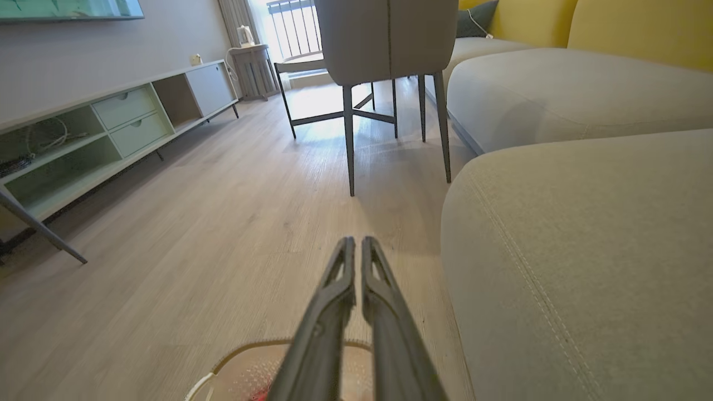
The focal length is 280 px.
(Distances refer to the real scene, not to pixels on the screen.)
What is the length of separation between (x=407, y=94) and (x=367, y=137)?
959 millimetres

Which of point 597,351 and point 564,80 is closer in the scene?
point 597,351

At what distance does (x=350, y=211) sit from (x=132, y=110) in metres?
1.467

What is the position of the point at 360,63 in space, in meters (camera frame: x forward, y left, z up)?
(0.870, -0.017, 0.433)

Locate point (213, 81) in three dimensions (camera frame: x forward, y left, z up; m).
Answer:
(2.307, 1.202, 1.003)

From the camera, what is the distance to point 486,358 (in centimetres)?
33.4

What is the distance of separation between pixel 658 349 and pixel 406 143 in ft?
4.360

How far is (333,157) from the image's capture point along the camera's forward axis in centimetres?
146.7

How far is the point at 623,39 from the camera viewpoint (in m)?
1.086

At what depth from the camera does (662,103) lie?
1.783 ft

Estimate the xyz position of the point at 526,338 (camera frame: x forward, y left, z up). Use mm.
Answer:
(260, -164, -134)

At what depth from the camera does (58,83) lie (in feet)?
5.100

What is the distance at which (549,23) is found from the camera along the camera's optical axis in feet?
4.973

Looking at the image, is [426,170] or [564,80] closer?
[564,80]

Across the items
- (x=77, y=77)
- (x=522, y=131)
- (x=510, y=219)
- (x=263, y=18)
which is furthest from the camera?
(x=263, y=18)

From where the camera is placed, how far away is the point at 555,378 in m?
0.227

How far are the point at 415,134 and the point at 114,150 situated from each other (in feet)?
5.361

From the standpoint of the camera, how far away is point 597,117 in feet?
1.847

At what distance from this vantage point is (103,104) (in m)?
1.379

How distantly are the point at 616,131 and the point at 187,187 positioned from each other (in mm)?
1687

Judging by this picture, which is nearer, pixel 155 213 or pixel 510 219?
pixel 510 219

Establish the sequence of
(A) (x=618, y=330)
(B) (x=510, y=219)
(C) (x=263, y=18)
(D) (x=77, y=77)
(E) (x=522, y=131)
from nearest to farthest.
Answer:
1. (A) (x=618, y=330)
2. (B) (x=510, y=219)
3. (E) (x=522, y=131)
4. (D) (x=77, y=77)
5. (C) (x=263, y=18)

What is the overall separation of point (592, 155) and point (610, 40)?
1.246m
